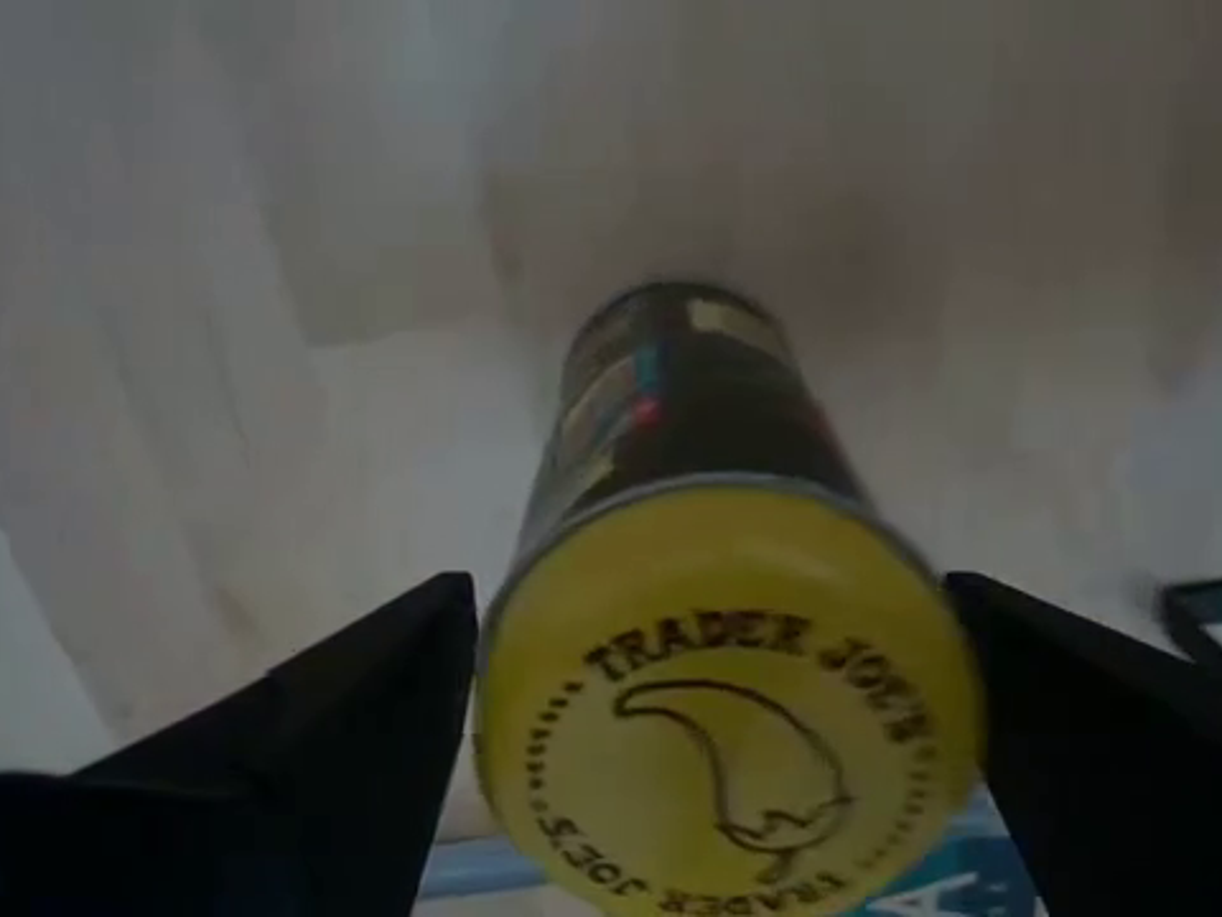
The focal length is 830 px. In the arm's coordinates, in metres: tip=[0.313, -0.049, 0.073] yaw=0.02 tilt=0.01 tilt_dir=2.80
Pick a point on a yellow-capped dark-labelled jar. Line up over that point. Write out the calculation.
Yellow-capped dark-labelled jar: pixel (711, 640)
Where the gripper would land: (709, 601)
Error right in the picture ≈ -0.003 m
Error up in the picture ≈ 0.015 m, ignoring height (the point only appears below the landing spot because of the viewpoint)
Picture right, in the arm's axes = (cos(yaw), sin(yaw)) = (cos(0.02), sin(0.02)) = (1.000, 0.020)
Picture up, in the arm's axes = (-sin(yaw), cos(yaw)) = (-0.020, 1.000)
Move = error right × picture right + error up × picture up = -0.003 × (1.000, 0.020) + 0.015 × (-0.020, 1.000) = (-0.003, 0.015) m
New position = tip + move = (0.313, -0.049) + (-0.003, 0.015) = (0.310, -0.034) m
Length of the move = √((-0.003)² + 0.015²) = 0.015 m
Lined up before moving (within 0.02 m)? 0.015 < 0.02, so yes
